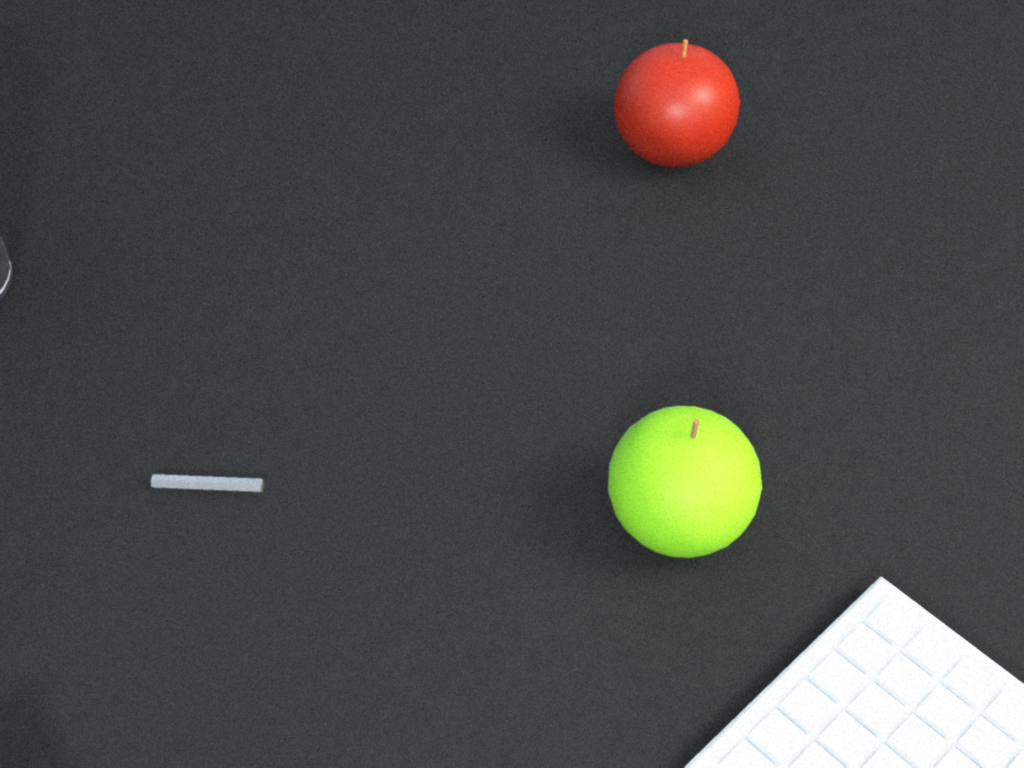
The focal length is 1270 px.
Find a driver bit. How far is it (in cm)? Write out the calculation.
Position in the image: (207, 483)
Opposite edges: (151, 481), (263, 485)
Size in pixels = √((263 - 151)² + (485 - 481)²) = 112 px
Physical size ≈ 5.1 cm
Distance = focal length · physical size / size in pixels = 1270 · 5.1 / 112 = 57.8 cm
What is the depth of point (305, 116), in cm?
77.4
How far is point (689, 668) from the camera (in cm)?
52.7
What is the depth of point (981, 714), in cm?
50.0
